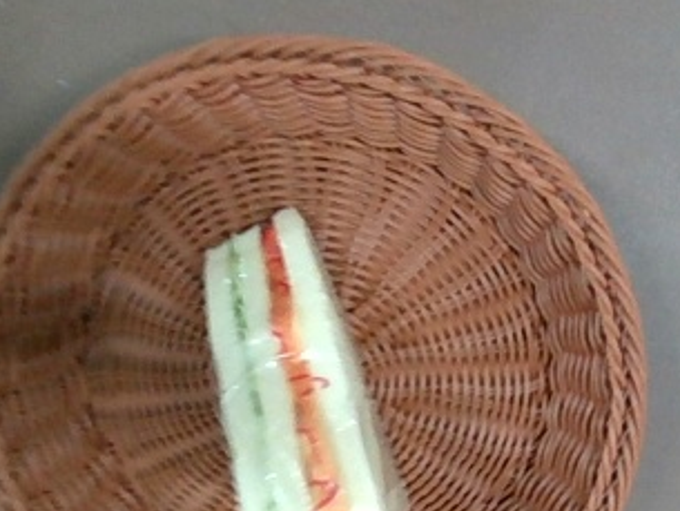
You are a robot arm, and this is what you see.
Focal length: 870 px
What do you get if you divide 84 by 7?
It's 12
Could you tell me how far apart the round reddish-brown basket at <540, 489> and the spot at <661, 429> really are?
7.0 centimetres
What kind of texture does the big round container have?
It has a woven, wicker-like texture with strands radiating from the centre.
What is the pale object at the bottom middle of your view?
A wrapped sandwich
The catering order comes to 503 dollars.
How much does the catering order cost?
The catering order costs 503 dollars.
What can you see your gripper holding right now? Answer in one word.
Nothing
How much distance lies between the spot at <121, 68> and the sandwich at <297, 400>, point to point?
18.5 centimetres
